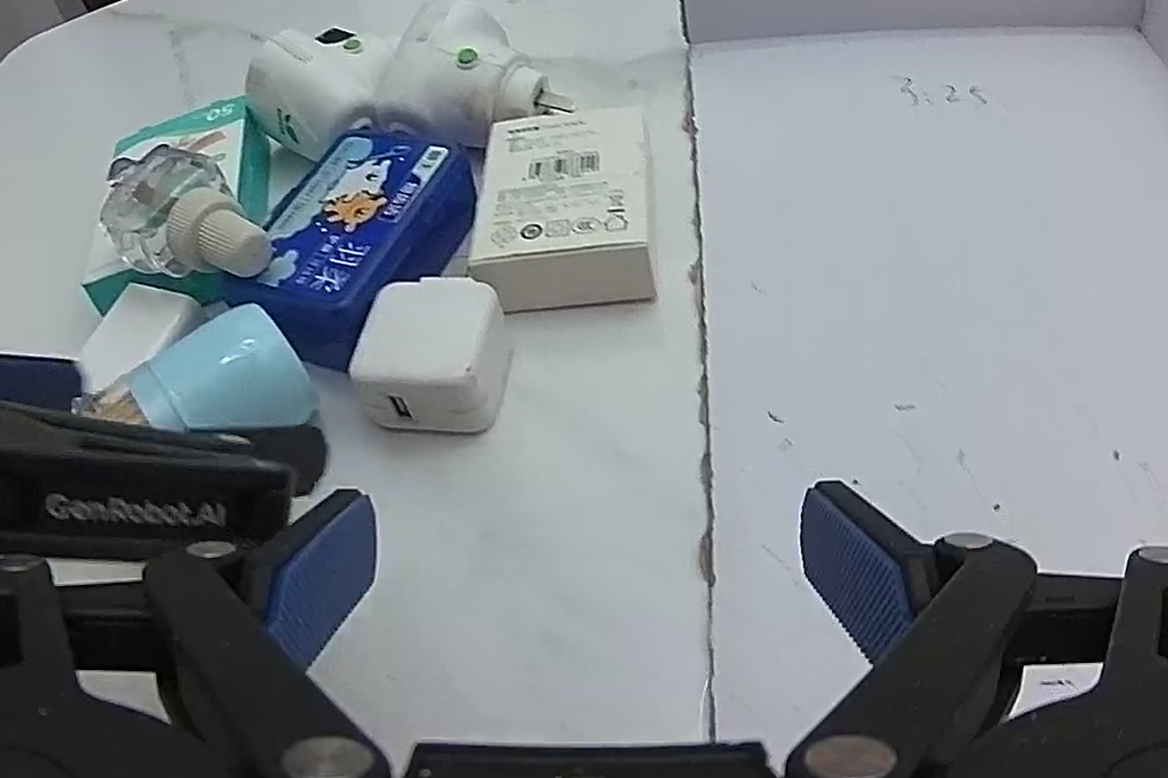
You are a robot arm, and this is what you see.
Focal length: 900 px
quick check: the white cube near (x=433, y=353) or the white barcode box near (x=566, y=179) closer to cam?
white cube
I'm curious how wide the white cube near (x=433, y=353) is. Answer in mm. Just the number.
47
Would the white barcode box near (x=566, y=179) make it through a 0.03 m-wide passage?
No
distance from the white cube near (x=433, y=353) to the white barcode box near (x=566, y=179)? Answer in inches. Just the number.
3.2
